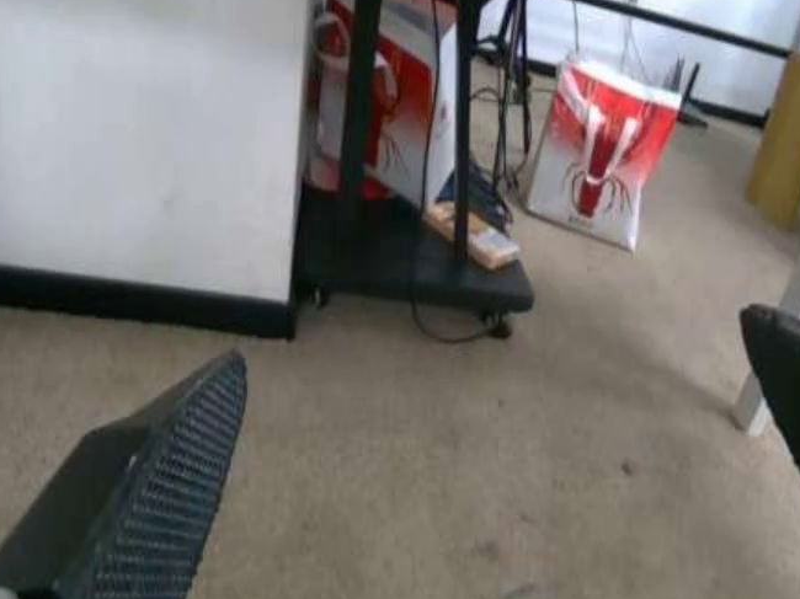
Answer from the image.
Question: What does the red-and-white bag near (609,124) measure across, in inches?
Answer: I'd estimate 10.3 inches.

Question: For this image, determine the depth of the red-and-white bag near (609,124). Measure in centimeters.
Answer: About 137.9 centimeters from the camera.

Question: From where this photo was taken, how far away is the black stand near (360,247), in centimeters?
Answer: It's roughly 100.5 centimeters from the lens.

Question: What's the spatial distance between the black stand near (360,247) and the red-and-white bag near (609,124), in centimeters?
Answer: They're about 69.0 centimeters apart.

